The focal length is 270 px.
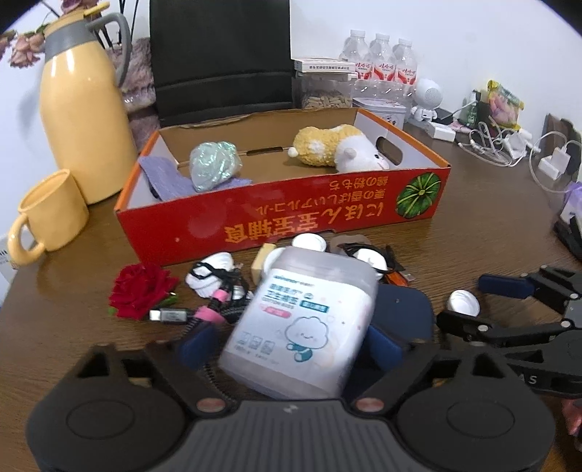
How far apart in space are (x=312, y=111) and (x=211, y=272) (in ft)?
1.04

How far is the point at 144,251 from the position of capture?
0.22 m

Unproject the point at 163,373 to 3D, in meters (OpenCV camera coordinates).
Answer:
(-0.039, 0.034, 0.071)

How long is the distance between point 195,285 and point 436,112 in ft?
2.42

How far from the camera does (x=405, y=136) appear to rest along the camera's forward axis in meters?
0.30

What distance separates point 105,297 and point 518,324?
399 mm

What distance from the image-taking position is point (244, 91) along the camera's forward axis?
0.42 m

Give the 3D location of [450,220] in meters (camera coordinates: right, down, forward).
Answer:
(0.199, -0.052, 0.292)

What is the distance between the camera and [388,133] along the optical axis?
33.4cm

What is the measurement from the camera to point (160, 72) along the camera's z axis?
35.7 cm

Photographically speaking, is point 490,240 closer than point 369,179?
No

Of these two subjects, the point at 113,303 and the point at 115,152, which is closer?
the point at 113,303

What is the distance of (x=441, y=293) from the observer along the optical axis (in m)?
0.22

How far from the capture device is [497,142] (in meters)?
0.53

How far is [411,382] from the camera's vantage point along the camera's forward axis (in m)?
0.07

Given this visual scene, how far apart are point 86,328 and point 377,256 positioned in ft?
0.87

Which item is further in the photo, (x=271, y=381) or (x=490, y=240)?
(x=490, y=240)
